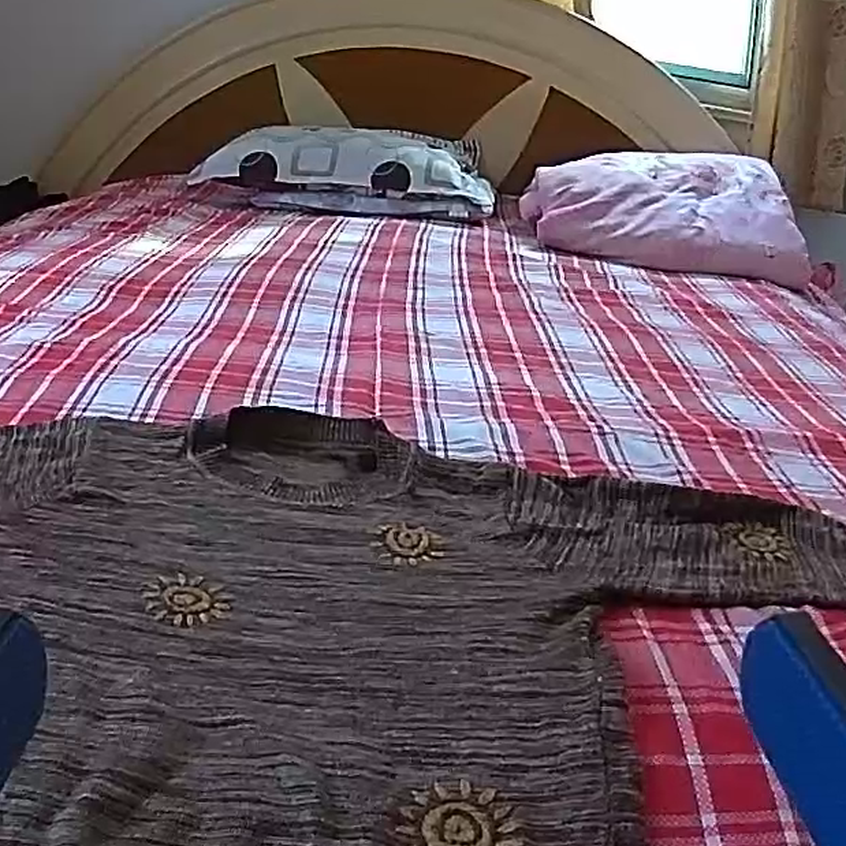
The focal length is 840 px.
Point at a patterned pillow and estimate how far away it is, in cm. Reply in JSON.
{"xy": [279, 164], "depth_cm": 167.9}
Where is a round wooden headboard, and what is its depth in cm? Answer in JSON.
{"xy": [491, 66], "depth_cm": 189.5}
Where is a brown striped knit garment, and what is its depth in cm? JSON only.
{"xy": [316, 819], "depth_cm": 32.7}
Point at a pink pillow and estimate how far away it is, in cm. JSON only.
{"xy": [681, 215], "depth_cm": 154.9}
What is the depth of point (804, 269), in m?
1.48
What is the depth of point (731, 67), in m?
1.98
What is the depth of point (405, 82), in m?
1.93
